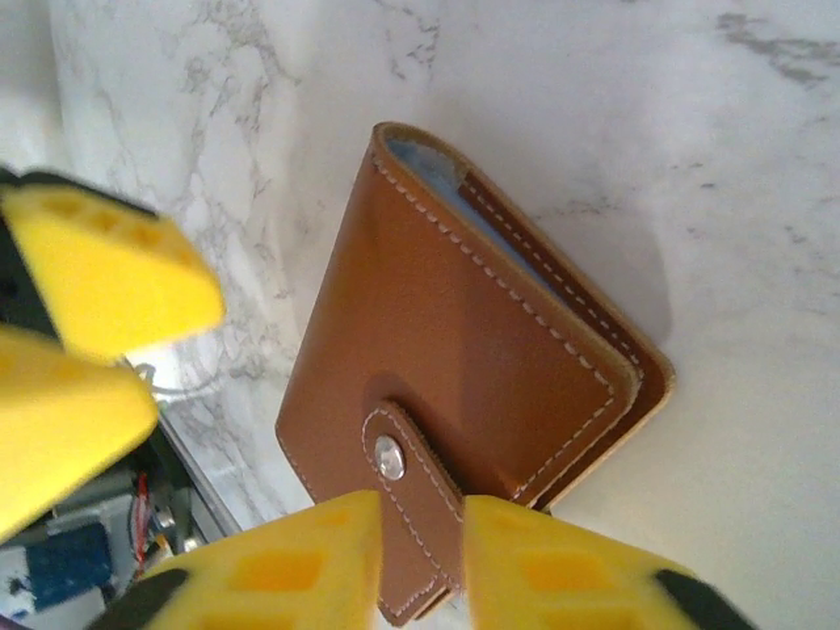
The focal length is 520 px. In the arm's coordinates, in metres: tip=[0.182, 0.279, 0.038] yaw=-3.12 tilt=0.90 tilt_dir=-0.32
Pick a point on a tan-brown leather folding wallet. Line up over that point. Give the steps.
Tan-brown leather folding wallet: at (458, 368)
Going straight down, the gripper lands at: (454, 504)
Offset right in the image ≈ 0.000 m
Offset up in the image ≈ 0.027 m
Image right, in the arm's axes = (cos(yaw), sin(yaw)) = (cos(-3.12), sin(-3.12)) = (-1.000, -0.022)
Image up, in the arm's axes = (-sin(yaw), cos(yaw)) = (0.022, -1.000)
Move = offset right * image right + offset up * image up = 0.000 * (-1.000, -0.022) + 0.027 * (0.022, -1.000) = (0.001, -0.027) m
New position = tip + move = (0.182, 0.279) + (0.001, -0.027) = (0.183, 0.252) m
Distance to move = sqrt(0.001^2 + (-0.027)^2) = 0.027 m
Lined up before the move (within 0.02 m)? 0.027 >= 0.02, so no
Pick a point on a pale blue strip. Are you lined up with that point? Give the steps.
Pale blue strip: at (423, 168)
Going straight down, the gripper lands at: (454, 504)
Offset right in the image ≈ -0.015 m
Offset up in the image ≈ 0.063 m
Image right, in the arm's axes = (cos(yaw), sin(yaw)) = (cos(-3.12), sin(-3.12)) = (-1.000, -0.022)
Image up, in the arm's axes = (-sin(yaw), cos(yaw)) = (0.022, -1.000)
Move = offset right * image right + offset up * image up = -0.015 * (-1.000, -0.022) + 0.063 * (0.022, -1.000) = (0.016, -0.063) m
New position = tip + move = (0.182, 0.279) + (0.016, -0.063) = (0.198, 0.216) m
Distance to move = sqrt(0.016^2 + (-0.063)^2) = 0.065 m
Lined up (within 0.02 m)? 0.065 >= 0.02, so no
